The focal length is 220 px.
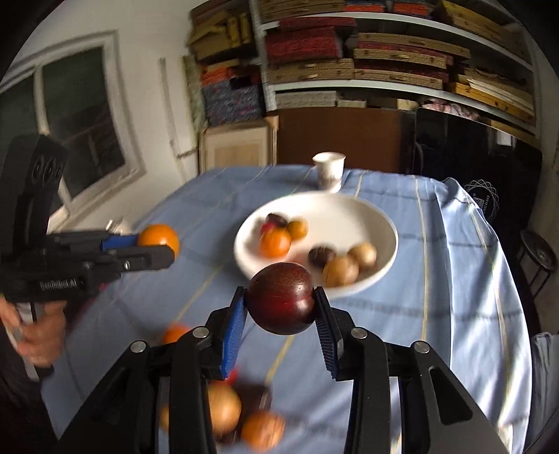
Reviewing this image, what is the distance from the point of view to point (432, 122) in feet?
2.628

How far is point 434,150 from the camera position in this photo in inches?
34.46

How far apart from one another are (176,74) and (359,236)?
1.708 m

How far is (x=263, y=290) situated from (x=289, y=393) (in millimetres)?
156

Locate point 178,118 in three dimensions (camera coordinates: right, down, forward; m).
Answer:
(-0.770, -0.904, 1.309)

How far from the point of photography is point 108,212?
40.26 inches

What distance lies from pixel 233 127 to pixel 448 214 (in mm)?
1460

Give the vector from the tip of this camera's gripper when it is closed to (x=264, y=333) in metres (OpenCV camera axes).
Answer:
(-0.021, 0.079, 0.113)

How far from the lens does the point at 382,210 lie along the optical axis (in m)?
0.423

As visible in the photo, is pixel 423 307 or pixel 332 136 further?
pixel 332 136

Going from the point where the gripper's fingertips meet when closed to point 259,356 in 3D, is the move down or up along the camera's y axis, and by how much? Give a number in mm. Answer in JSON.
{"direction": "down", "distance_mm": 98}

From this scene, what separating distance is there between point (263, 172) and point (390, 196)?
1.260ft

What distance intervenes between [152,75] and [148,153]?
1.961ft

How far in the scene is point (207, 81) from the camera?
1.326 meters

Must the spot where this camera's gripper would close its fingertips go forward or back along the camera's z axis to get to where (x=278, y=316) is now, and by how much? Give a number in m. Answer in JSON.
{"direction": "back", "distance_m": 0.030}

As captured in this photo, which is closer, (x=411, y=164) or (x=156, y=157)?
(x=411, y=164)

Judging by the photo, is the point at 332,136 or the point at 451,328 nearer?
the point at 451,328

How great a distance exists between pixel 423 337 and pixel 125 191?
61.38 inches

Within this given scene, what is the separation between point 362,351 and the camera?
68 mm

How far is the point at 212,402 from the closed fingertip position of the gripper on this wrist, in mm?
113

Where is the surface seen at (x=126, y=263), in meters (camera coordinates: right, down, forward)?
(-0.102, 0.017, 0.116)

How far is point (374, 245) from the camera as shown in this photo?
32.7 cm

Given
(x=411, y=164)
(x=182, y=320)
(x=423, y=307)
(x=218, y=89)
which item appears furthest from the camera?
(x=218, y=89)

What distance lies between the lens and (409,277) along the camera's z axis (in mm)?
276

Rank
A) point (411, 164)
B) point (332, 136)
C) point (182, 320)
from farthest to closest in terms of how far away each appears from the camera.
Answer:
point (332, 136) → point (411, 164) → point (182, 320)

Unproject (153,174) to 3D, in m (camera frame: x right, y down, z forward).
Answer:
(-0.904, -0.451, 1.286)

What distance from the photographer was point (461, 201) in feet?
1.258
